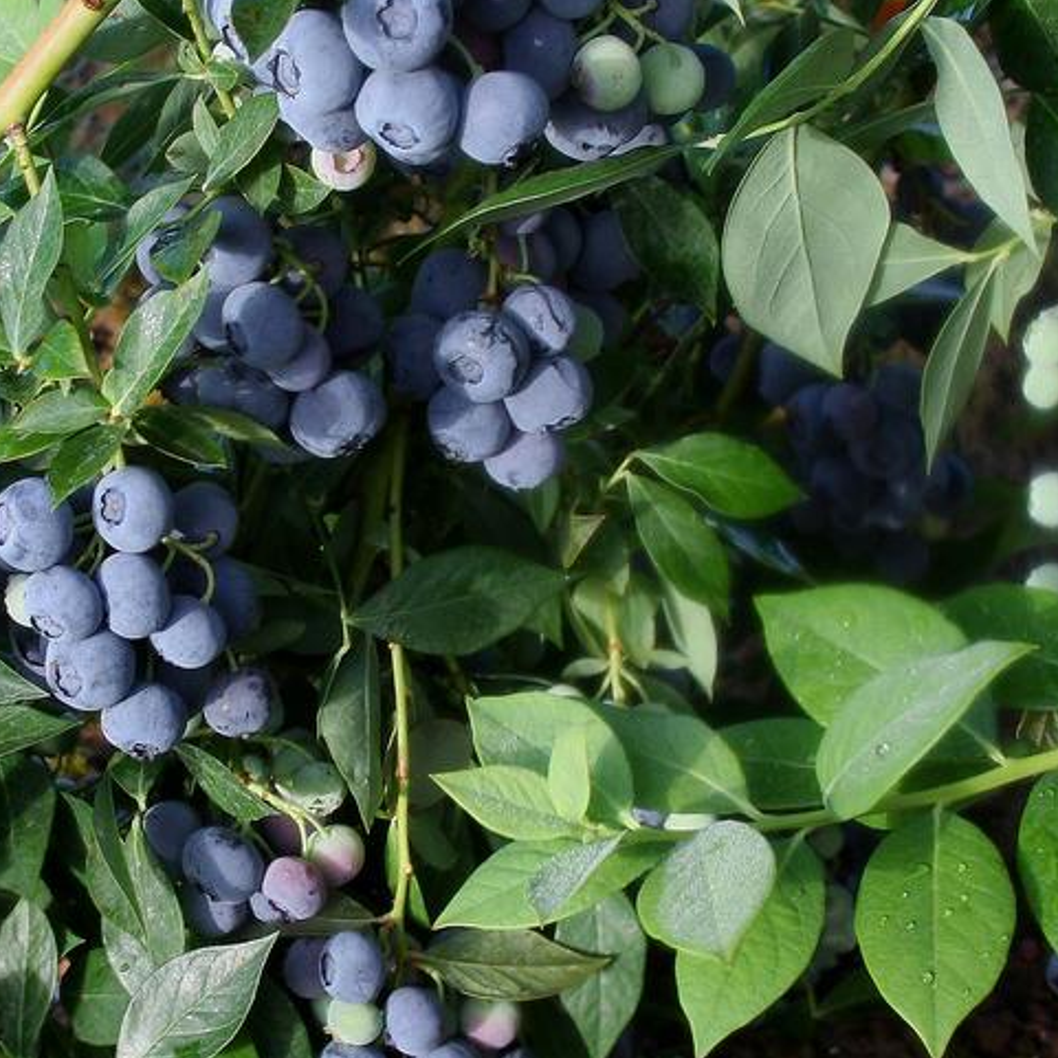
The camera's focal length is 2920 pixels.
Input: What depth does the camera see the cluster of blueberries at pixel [485, 40] at?
Output: 469 mm
